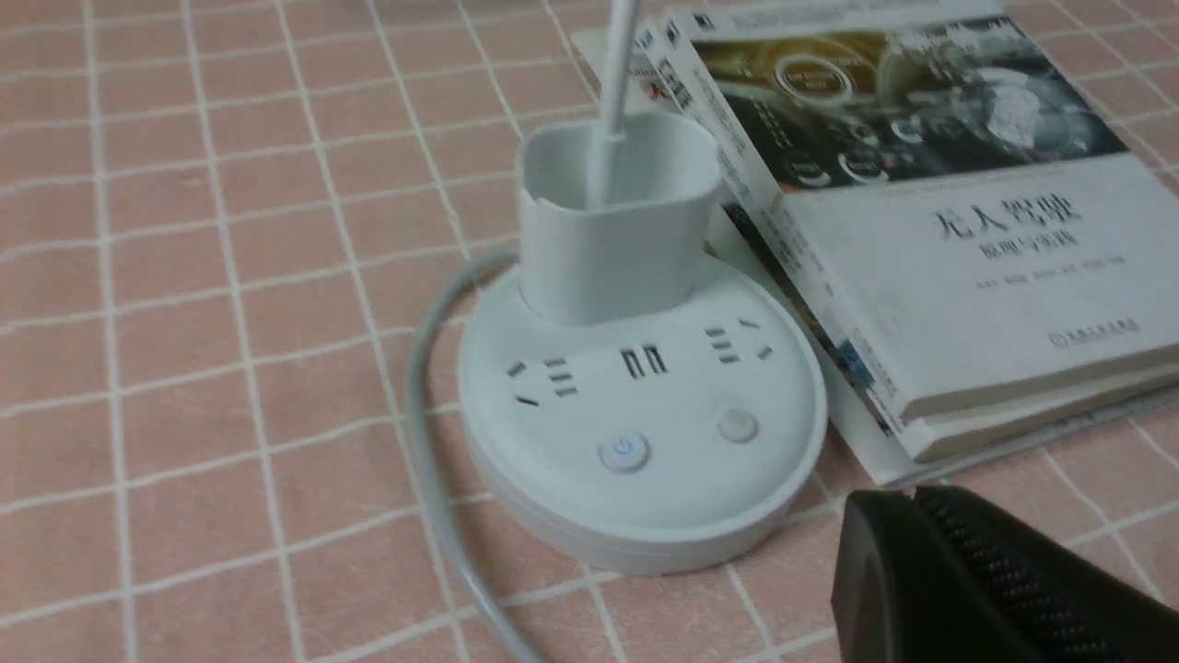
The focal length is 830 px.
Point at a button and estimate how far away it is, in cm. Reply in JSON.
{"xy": [624, 452], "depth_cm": 27.7}
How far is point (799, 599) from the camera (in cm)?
28.3
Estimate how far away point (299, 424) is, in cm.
31.2
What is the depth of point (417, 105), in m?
0.424
